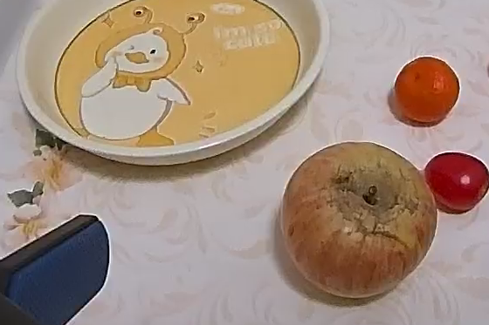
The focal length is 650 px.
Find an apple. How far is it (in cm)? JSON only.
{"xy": [358, 220], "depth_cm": 27.0}
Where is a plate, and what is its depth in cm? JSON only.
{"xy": [39, 79], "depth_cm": 38.8}
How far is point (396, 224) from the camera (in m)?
0.273
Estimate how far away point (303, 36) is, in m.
0.430
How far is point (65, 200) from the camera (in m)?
0.345
